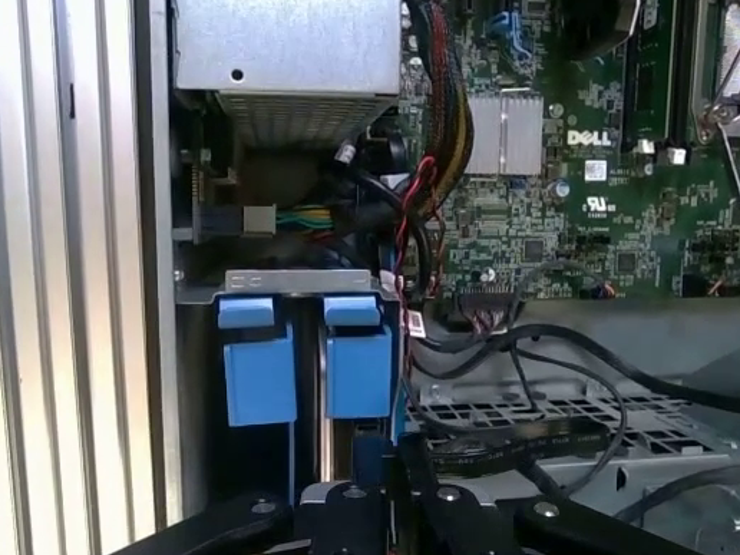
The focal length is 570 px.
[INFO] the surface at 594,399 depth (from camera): 34.8 cm.
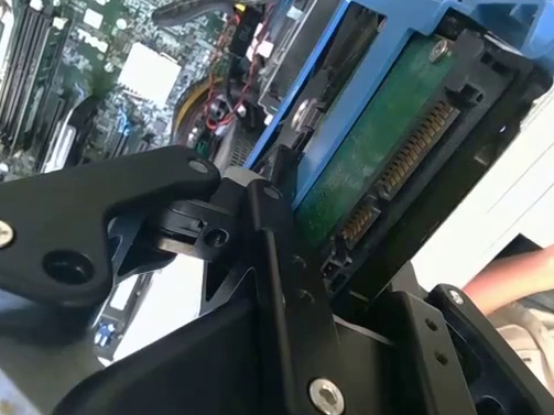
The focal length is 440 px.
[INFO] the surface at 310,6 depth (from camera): 25.9 cm.
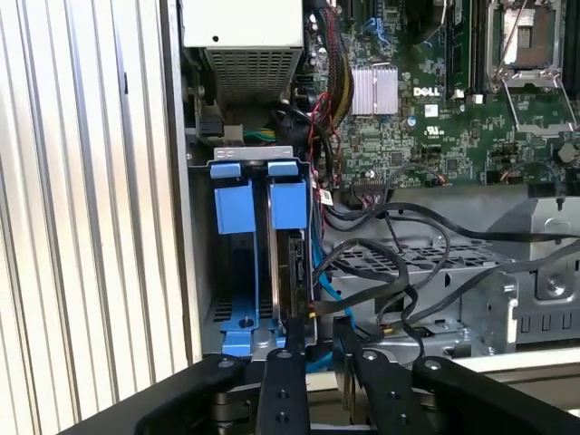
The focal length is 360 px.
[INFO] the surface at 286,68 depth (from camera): 22.2 cm.
